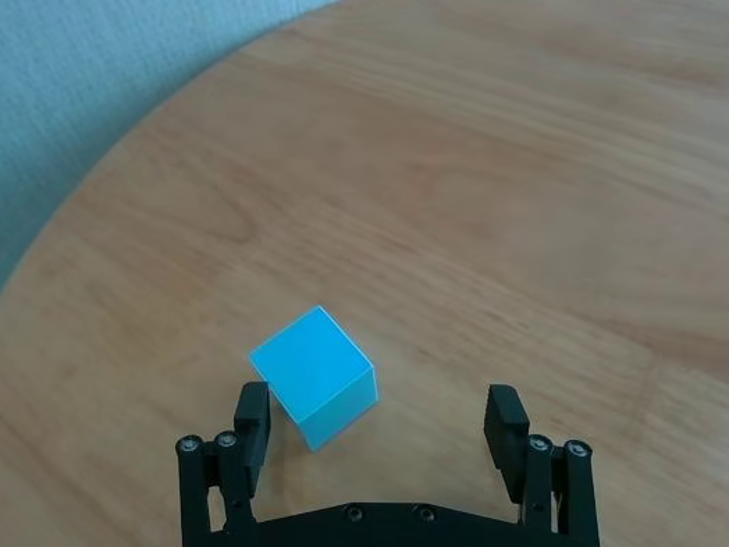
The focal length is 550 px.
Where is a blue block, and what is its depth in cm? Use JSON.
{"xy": [320, 377], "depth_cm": 17.3}
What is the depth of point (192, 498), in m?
0.124
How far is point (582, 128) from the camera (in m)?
0.268
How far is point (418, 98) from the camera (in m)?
0.294
